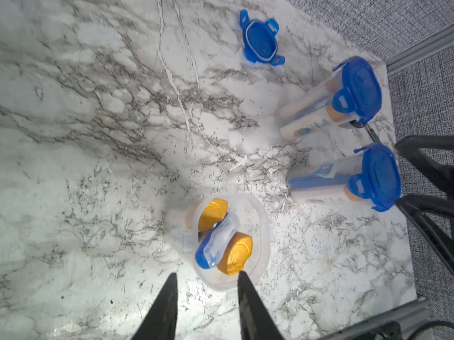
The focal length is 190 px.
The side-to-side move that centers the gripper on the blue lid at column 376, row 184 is 229 mm to the right.
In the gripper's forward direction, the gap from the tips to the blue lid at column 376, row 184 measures 157 mm.
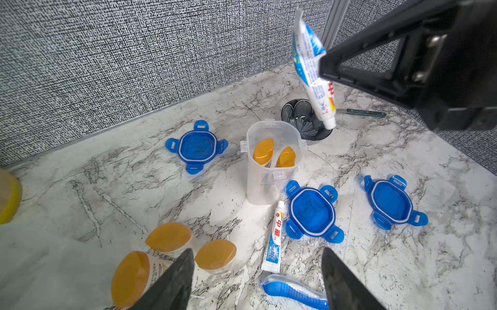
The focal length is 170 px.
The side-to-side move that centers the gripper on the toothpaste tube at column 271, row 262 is 27 mm to the right.
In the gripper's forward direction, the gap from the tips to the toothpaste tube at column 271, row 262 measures 109 mm.
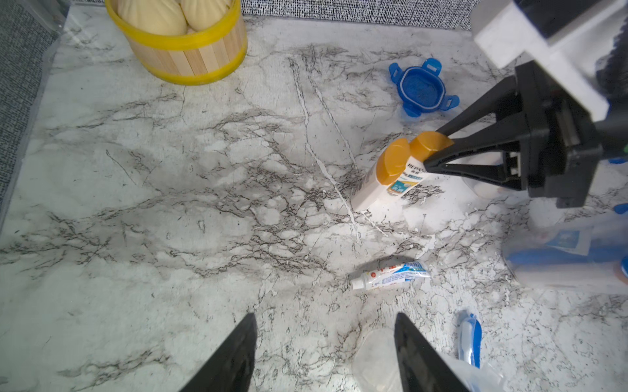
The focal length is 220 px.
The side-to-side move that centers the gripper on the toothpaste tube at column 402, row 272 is 99 mm to the right.
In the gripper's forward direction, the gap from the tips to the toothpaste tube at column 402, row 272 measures 139 mm.
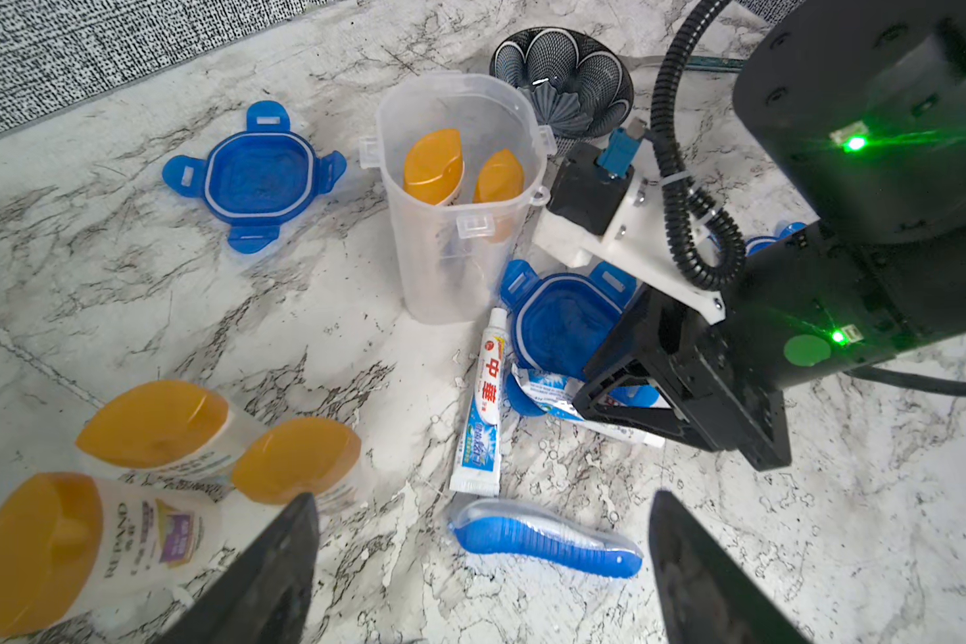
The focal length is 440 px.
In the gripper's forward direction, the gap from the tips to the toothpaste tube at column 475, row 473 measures 113 mm.
